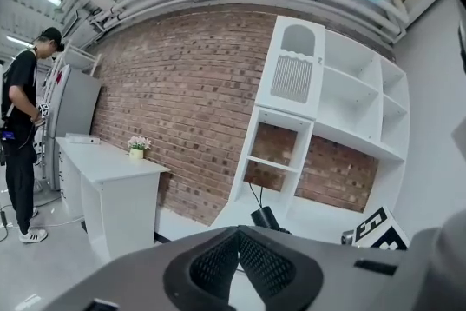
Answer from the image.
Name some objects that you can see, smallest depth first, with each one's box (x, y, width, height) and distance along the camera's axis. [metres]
- black device with antennas: [249, 183, 42, 52], 0.222 m
- white desk: [207, 189, 159, 55], 0.638 m
- potted white flower: [128, 136, 23, 24], 0.931 m

